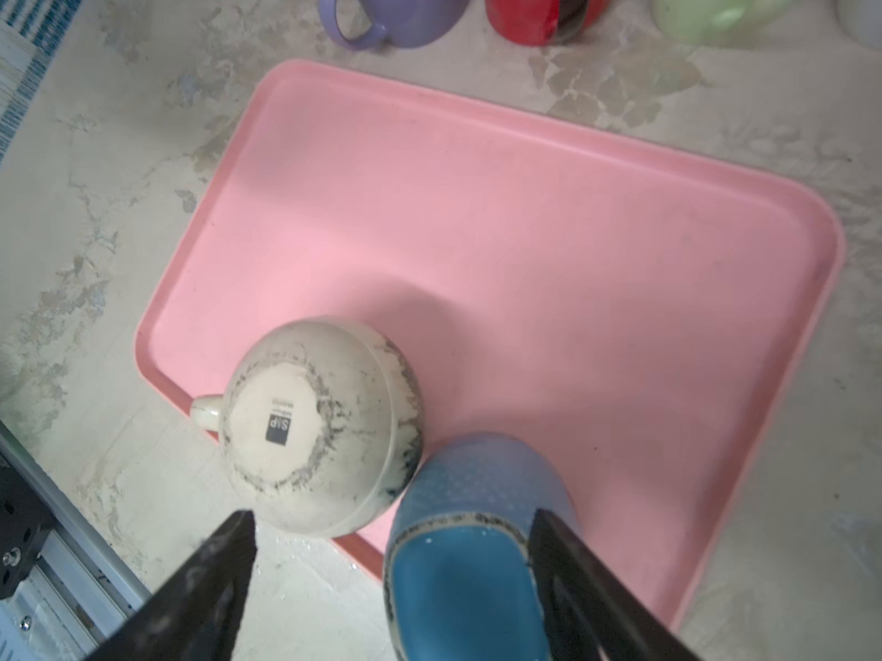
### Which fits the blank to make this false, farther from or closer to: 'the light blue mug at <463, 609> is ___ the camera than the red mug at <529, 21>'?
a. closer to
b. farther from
b

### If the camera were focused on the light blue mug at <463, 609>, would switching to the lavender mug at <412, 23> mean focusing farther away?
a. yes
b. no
a

